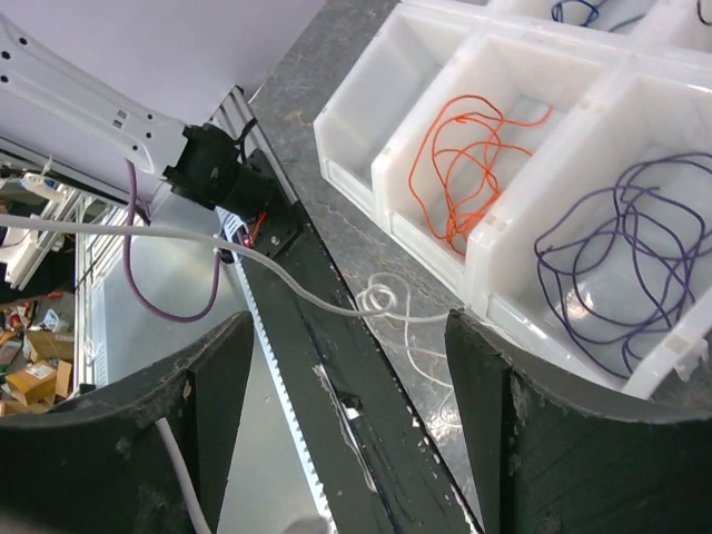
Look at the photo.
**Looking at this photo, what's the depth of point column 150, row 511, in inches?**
3 inches

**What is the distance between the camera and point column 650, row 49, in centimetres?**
25 centimetres

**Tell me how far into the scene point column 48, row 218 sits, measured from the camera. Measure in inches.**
48 inches

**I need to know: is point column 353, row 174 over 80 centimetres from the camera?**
no

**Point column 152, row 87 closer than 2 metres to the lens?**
yes

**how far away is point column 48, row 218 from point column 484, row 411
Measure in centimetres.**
145 centimetres

